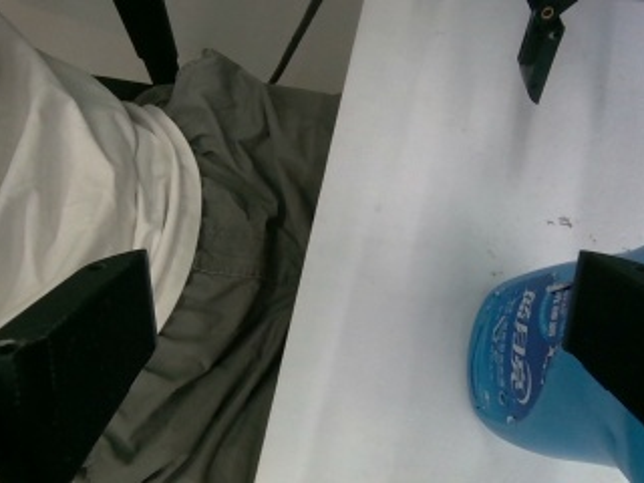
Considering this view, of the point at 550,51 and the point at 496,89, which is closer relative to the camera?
the point at 550,51

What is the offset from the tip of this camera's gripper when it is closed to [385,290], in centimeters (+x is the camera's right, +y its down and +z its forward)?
(3.3, 2.6, 17.2)

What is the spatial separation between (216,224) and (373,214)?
0.531ft

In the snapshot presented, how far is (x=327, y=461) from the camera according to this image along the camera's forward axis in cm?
26.0

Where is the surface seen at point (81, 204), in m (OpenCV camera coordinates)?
(-0.184, -0.029, 0.332)

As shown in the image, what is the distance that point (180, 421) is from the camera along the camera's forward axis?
37.2 cm

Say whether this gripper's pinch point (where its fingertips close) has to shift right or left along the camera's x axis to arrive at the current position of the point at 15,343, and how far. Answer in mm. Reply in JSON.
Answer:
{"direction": "left", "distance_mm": 49}

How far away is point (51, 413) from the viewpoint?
6.1 cm

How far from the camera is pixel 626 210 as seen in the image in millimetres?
292

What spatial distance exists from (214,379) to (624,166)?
358 mm

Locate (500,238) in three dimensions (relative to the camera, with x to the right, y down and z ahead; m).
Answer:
(0.118, -0.002, 0.290)

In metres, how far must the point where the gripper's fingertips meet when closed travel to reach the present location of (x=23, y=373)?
0.074

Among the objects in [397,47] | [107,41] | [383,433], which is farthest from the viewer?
[107,41]

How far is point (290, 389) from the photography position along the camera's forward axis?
27.2cm

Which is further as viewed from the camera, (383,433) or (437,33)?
(437,33)

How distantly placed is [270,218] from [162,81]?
303 millimetres

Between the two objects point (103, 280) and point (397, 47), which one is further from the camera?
point (397, 47)

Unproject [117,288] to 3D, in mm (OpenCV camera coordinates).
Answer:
(-37, 9, 78)

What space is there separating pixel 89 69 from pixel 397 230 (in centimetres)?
109.9

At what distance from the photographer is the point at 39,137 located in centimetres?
33.1

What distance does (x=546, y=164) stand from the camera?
0.302 meters

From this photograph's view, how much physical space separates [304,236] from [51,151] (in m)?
0.215

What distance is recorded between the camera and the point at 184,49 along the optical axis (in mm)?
1103

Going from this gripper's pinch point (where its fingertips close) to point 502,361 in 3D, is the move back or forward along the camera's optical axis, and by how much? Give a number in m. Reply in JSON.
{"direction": "forward", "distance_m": 0.109}

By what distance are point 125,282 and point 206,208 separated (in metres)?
0.325

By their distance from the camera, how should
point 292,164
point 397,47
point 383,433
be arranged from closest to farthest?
1. point 383,433
2. point 397,47
3. point 292,164

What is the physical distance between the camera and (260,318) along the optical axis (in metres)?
0.395
